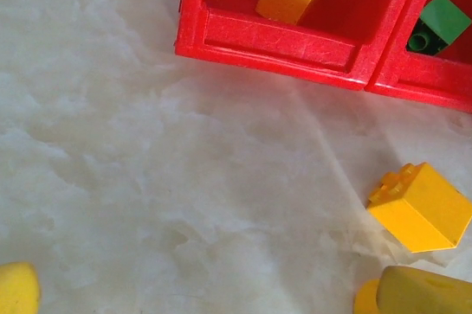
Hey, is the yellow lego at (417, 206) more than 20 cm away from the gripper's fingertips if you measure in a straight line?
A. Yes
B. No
B

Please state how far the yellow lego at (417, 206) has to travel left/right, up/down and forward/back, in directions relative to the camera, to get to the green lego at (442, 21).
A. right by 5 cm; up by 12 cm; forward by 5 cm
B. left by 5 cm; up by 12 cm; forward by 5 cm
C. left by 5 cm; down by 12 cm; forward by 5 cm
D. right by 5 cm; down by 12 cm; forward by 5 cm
A

